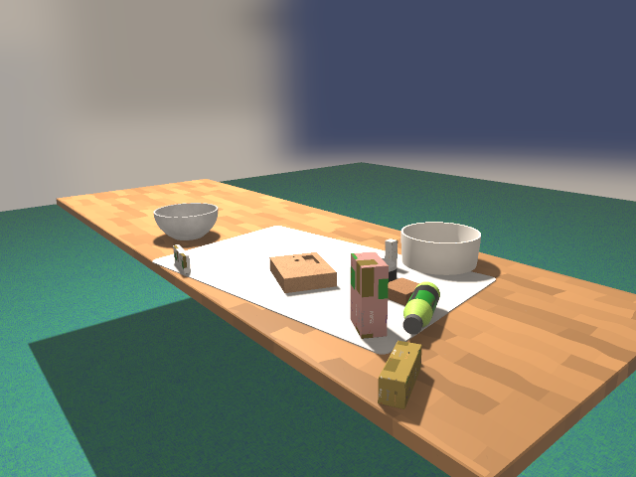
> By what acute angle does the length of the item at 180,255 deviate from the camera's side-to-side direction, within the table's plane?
About 61 degrees.
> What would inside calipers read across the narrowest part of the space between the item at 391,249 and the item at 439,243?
About 0.7in.
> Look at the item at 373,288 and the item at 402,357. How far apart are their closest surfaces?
About 3.2in.
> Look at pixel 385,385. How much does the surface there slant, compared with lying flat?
About 90 degrees.
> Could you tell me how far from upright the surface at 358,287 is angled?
About 0 degrees.
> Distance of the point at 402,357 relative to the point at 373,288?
About 5.4in.
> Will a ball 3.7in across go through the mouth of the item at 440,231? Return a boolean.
True
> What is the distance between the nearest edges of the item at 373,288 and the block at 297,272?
About 6.0in.
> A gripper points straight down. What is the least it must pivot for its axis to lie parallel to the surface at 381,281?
About 0 degrees.
